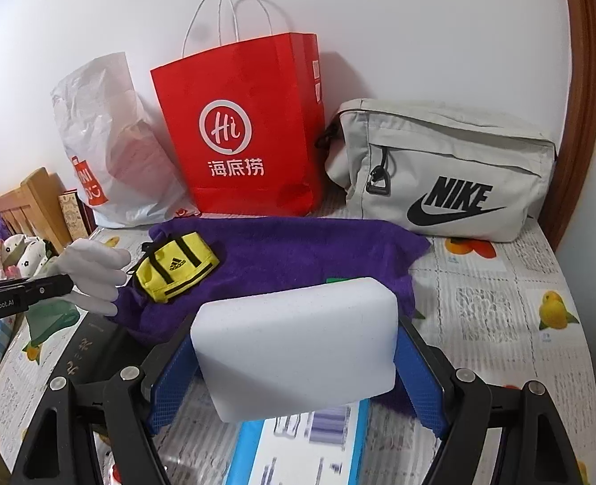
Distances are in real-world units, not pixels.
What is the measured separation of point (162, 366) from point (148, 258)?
0.314 metres

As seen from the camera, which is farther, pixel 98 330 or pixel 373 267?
pixel 373 267

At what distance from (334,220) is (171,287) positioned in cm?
23.1

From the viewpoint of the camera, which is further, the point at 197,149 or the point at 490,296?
the point at 197,149

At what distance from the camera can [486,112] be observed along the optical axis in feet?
1.009

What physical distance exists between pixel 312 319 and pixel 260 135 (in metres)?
0.314

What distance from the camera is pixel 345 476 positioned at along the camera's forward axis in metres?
0.127

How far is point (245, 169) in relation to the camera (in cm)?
39.5

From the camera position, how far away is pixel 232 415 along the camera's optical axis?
0.098 m

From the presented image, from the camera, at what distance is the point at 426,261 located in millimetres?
336

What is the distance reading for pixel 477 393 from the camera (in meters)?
0.058

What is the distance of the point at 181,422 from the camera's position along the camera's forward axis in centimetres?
21.2

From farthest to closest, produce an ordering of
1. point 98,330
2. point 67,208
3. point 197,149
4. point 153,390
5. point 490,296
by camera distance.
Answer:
point 67,208 → point 197,149 → point 490,296 → point 98,330 → point 153,390

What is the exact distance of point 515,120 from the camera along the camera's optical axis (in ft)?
0.938

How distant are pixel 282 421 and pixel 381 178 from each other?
11.98 inches

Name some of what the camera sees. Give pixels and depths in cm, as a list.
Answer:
- yellow bag (177, 265): 34.9 cm
- white sponge block (296, 338): 9.6 cm
- glove (96, 271): 20.1 cm
- blue box (301, 468): 13.4 cm
- towel (306, 250): 36.5 cm

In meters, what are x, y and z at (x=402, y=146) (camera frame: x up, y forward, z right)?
(0.120, 0.312, 0.130)

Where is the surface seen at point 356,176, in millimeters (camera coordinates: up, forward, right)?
(94, 375, 83)
